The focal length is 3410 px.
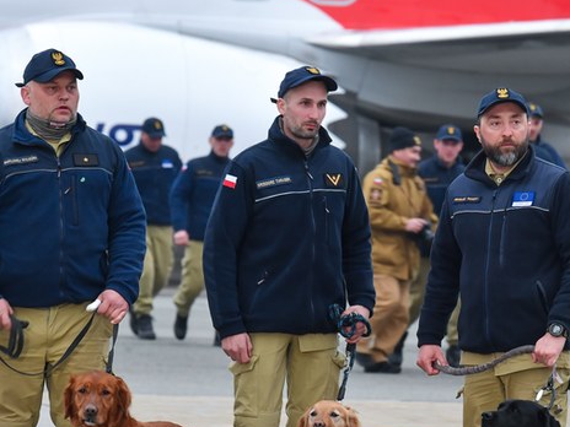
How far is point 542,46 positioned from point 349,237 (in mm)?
23265

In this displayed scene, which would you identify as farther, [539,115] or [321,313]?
[539,115]

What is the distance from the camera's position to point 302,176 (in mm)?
12456

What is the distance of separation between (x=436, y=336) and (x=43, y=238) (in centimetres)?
154

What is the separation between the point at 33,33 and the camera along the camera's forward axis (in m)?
34.2

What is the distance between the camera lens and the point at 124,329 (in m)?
30.3

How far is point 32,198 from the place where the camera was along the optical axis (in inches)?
475

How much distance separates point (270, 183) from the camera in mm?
12429

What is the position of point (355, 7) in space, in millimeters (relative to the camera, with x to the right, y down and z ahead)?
(766, -2230, 37028)

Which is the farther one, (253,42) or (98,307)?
(253,42)

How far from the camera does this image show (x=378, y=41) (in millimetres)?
35912

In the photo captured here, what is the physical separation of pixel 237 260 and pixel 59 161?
825mm

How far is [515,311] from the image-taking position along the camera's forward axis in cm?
1198

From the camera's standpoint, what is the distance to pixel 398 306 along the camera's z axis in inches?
973

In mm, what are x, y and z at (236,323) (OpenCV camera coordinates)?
(-175, 396, 12305)

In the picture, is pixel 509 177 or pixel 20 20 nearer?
pixel 509 177

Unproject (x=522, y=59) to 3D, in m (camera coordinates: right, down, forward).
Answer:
(2.56, -1.66, 36.75)

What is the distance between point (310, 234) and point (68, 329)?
0.98 meters

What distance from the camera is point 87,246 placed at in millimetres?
12177

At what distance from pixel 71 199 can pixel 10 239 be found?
26 centimetres

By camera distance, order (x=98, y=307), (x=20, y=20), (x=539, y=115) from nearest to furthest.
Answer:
(x=98, y=307), (x=539, y=115), (x=20, y=20)

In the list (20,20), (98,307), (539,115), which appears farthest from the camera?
(20,20)

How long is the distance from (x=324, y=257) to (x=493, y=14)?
25.7 metres
